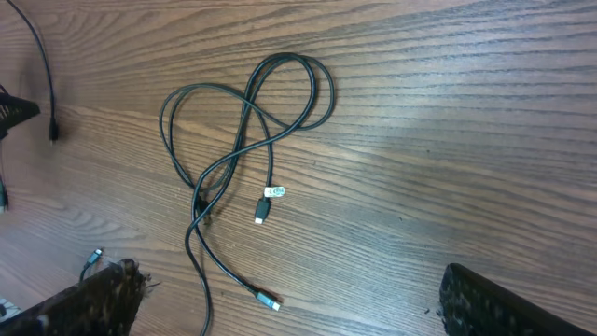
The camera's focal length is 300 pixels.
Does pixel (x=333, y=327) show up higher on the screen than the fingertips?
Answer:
No.
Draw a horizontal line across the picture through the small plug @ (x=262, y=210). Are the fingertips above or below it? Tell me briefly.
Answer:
In the picture, the fingertips are below the small plug @ (x=262, y=210).
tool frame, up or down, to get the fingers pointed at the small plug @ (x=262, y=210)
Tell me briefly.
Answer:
You'd move down.
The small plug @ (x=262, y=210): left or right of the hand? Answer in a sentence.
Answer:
The lateral correction needed for the small plug @ (x=262, y=210) is to the left.
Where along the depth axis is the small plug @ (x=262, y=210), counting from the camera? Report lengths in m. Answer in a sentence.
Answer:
Seen from the camera, the small plug @ (x=262, y=210) lies at a depth of 0.315 m.
